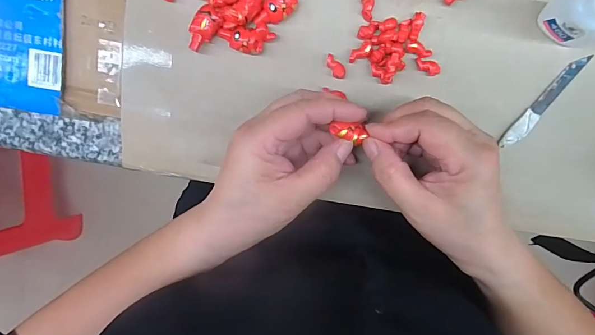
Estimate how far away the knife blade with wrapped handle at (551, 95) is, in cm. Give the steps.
Opposite edges: (591, 54), (503, 147)
Actual span: about 9.0 cm
Span in pixels = sqrt((591 - 503)^2 + (147 - 54)^2) = 128 px
Focal length: about 370 px
Distance = focal length * actual span / span in pixels = 370 * 9.0 / 128 = 26.0 cm
